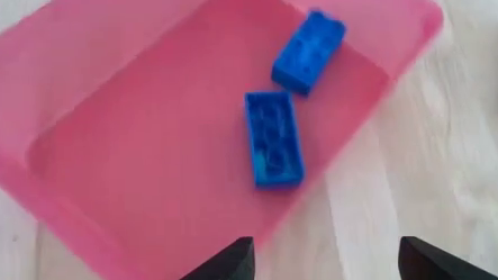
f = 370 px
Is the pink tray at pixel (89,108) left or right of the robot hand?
left

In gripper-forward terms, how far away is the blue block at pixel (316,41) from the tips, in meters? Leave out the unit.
0.199

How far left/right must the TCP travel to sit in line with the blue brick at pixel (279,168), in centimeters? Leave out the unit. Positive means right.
-1.9

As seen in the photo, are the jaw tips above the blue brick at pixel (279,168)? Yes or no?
No

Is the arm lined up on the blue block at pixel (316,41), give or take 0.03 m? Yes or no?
No

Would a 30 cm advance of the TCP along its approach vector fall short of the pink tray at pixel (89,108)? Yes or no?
No

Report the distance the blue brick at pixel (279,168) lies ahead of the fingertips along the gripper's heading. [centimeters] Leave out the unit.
12.7

